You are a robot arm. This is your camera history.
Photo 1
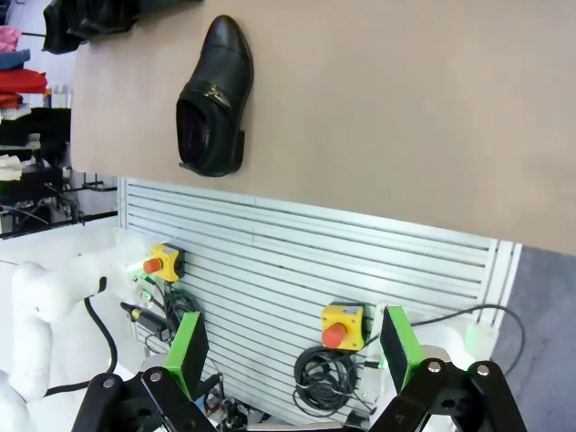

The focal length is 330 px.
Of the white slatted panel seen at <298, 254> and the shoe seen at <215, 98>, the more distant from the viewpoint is the white slatted panel.
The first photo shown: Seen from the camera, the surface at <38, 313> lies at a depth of 57.4 centimeters.
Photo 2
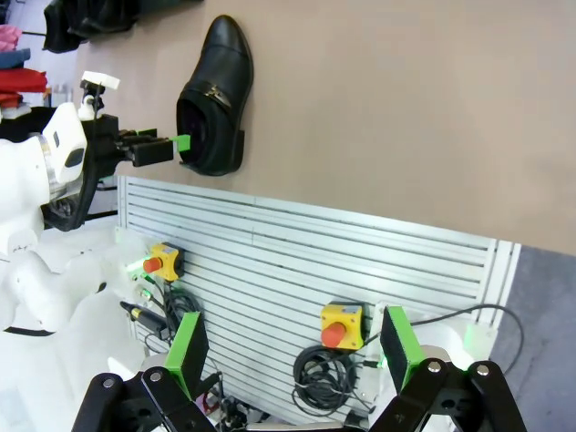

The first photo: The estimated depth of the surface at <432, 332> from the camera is 52.1 centimeters.
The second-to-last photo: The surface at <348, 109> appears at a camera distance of 43.9 centimeters.
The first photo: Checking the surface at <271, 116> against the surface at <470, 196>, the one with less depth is the surface at <470, 196>.
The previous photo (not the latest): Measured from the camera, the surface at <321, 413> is 70.8 centimeters away.
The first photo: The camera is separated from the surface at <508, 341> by 109.5 centimeters.
